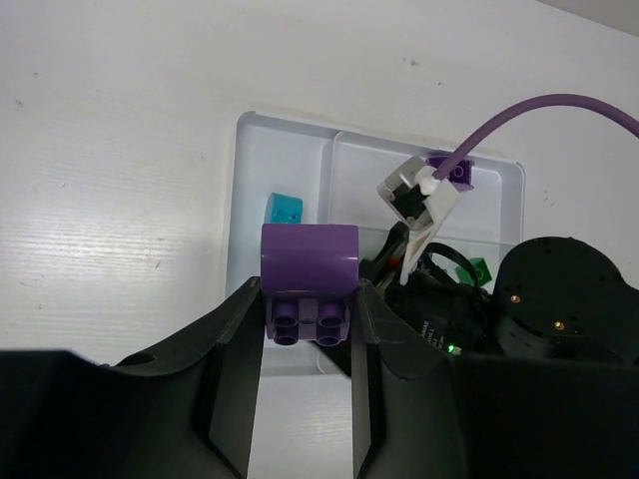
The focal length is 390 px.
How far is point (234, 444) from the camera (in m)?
0.10
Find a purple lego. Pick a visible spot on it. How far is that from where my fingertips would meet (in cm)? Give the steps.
Where the fingertips would meet: pixel (303, 287), depth ≈ 14.9 cm
Purple lego: pixel (310, 259), depth ≈ 12.5 cm
Forward = object depth − fingertip depth = 12.5 − 14.9 = -2.4 cm
Right of the fingertips ≈ 0.3 cm
Down from the fingertips ≈ -1.1 cm
Straight-line distance = √(forward² + right² + down²) = √((-2.4)² + 0.3² + (-1.1)²) = 2.7 cm
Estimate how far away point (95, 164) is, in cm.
37.8
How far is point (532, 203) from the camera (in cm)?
55.5
